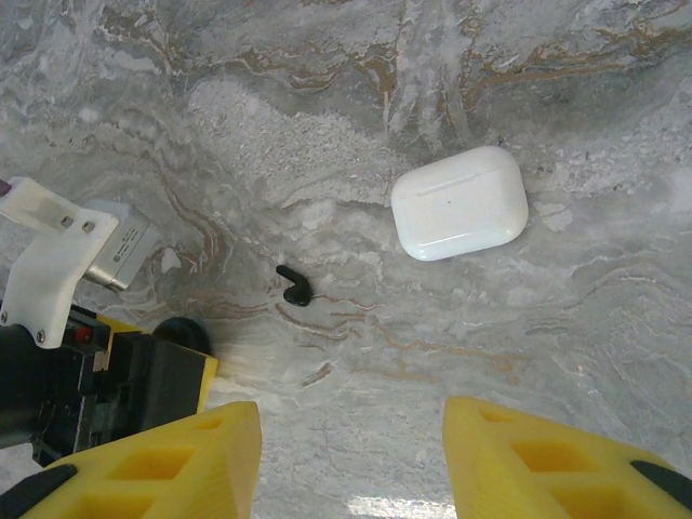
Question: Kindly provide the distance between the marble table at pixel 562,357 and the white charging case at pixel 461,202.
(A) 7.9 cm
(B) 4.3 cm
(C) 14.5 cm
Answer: A

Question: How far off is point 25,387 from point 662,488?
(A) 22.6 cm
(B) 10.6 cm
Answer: A

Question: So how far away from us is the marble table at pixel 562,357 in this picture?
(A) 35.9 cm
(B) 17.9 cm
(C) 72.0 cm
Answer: B

